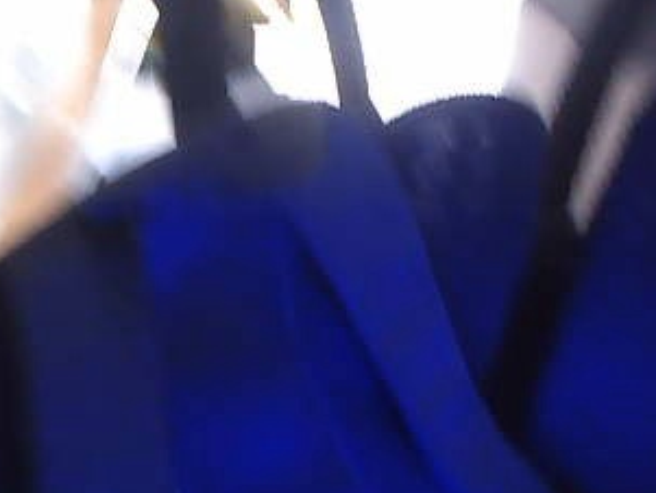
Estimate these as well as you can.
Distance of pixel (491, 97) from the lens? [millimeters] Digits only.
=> 598
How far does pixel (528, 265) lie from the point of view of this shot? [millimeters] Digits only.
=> 676
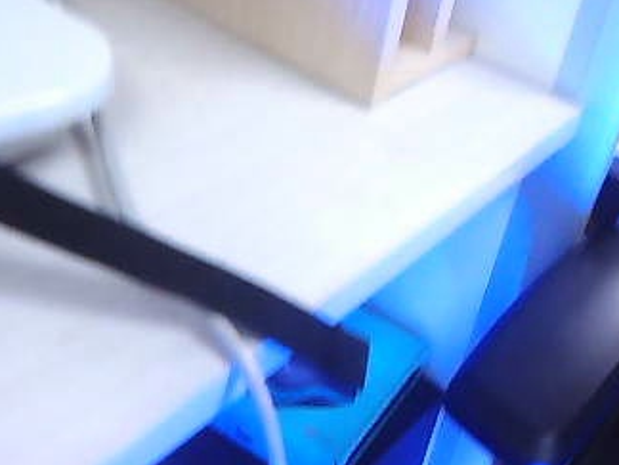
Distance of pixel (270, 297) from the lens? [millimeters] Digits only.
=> 376
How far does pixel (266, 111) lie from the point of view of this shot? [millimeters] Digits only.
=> 518
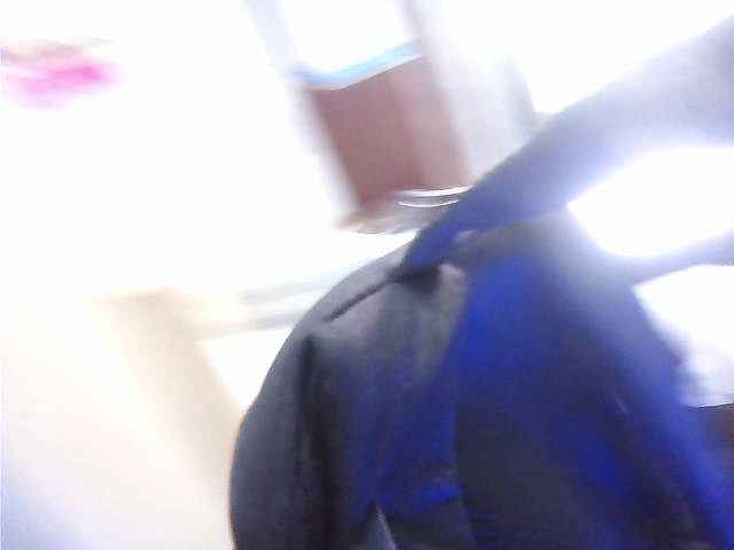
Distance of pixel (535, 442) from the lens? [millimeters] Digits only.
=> 122
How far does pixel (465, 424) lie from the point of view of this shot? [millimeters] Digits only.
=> 115
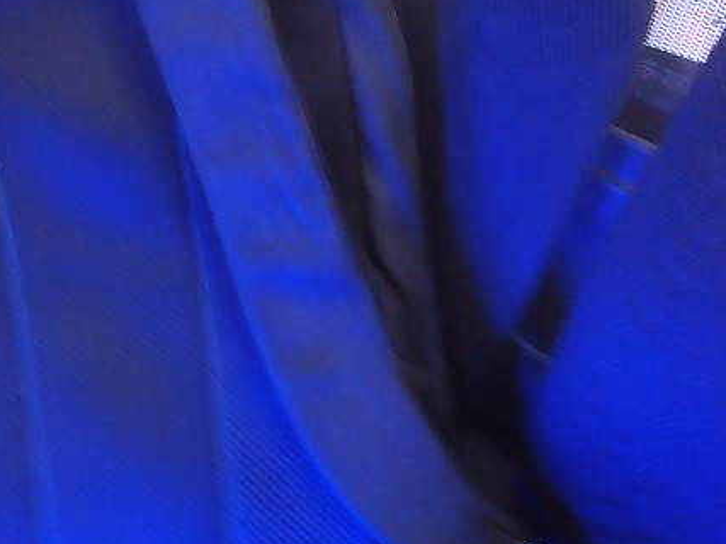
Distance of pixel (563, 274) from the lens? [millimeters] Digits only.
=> 390
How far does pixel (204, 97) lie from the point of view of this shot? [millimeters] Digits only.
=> 337
